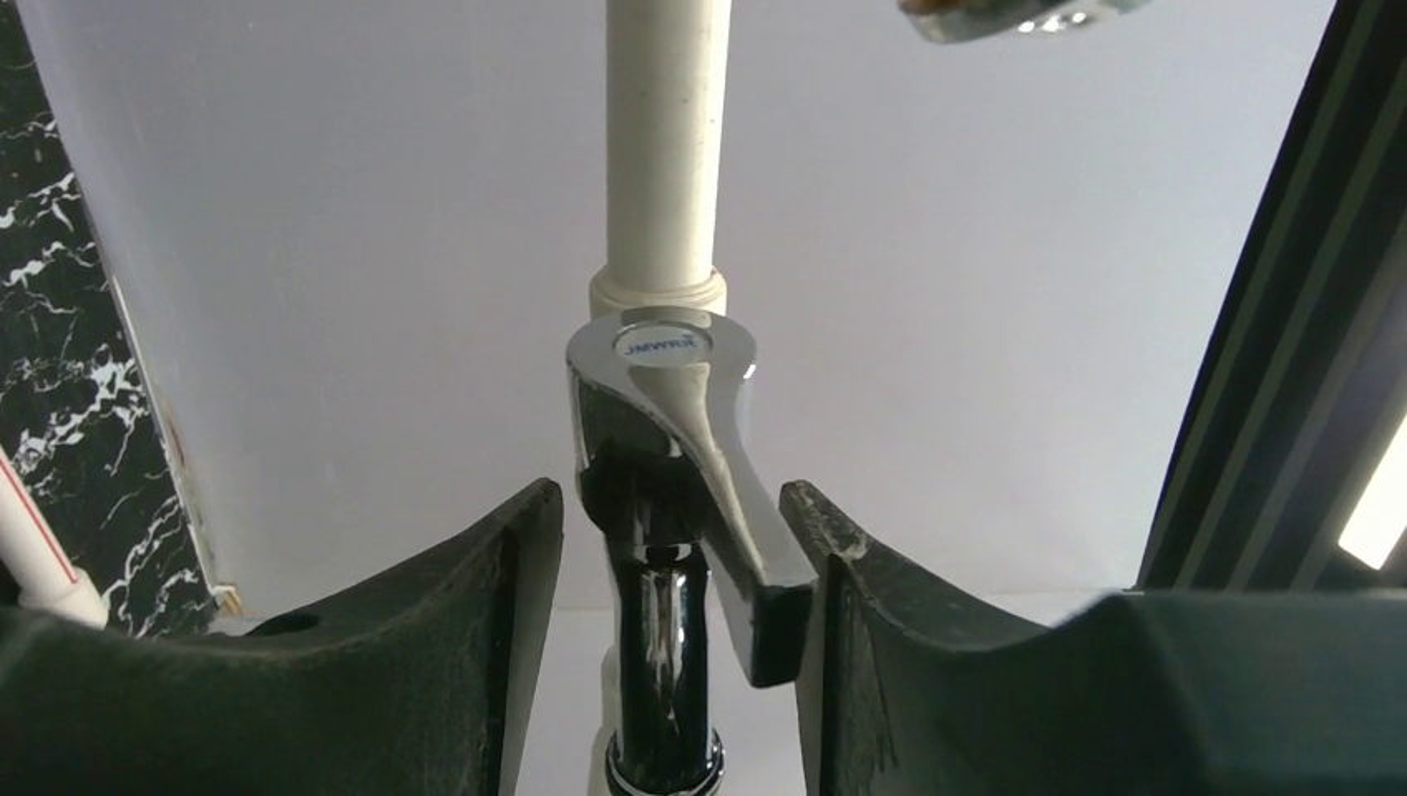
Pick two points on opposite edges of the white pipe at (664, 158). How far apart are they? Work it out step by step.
Actual span ≈ 2.3 cm
Edges: (608, 157), (719, 159)
Span in pixels = sqrt((719 - 608)^2 + (159 - 157)^2) = 111 px
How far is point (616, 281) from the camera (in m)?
0.160
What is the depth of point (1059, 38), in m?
0.557
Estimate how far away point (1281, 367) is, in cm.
144.7
